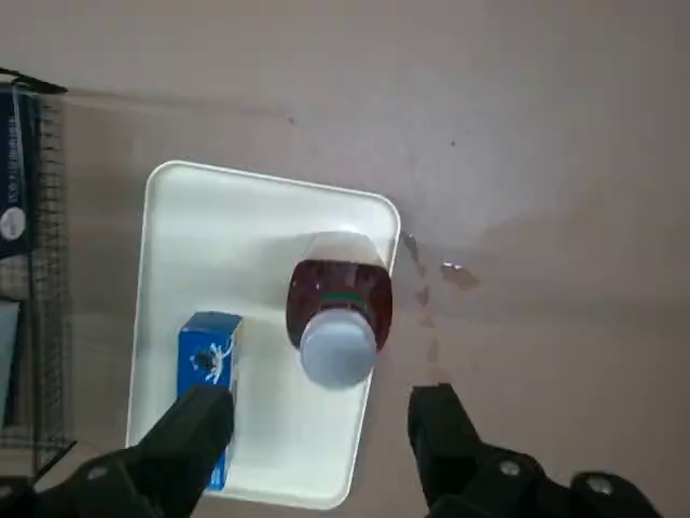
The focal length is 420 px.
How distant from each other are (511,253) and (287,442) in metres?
0.338

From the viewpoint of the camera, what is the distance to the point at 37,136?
41.6cm

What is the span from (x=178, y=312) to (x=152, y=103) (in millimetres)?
221

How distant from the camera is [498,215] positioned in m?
0.449

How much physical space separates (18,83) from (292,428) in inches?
17.68

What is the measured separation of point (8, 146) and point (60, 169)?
0.170 feet

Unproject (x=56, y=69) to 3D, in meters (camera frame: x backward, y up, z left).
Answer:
(-0.413, 0.194, 0.292)

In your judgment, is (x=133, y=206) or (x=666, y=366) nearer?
(x=133, y=206)

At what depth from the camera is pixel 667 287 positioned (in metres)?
0.469

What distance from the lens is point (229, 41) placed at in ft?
1.352

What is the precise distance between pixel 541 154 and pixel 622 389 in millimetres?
295

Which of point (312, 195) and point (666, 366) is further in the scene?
point (666, 366)

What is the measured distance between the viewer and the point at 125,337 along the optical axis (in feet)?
1.524

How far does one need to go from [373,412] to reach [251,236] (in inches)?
9.70

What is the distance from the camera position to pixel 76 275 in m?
0.451

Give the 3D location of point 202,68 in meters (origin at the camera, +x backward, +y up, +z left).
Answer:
(-0.416, 0.196, 0.147)

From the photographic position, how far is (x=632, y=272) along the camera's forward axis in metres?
0.464

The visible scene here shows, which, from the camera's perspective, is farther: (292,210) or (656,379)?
(656,379)

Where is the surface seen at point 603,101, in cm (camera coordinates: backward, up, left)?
(-43.0, 16.8, -26.5)

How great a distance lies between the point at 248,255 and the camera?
450mm

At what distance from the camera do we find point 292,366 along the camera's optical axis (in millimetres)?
474
